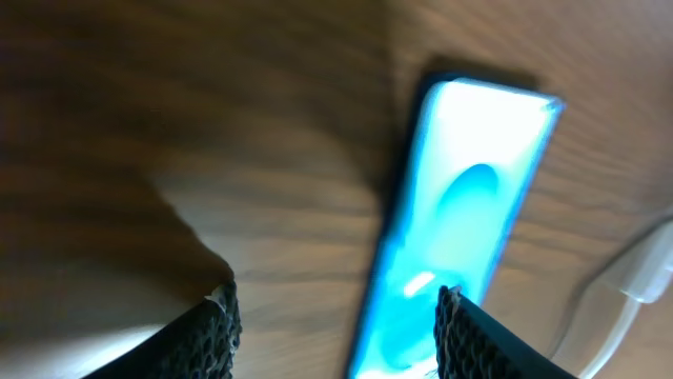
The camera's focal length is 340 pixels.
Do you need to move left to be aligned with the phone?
no

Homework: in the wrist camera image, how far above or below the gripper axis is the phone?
42 mm up

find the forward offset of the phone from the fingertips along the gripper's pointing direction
42 mm

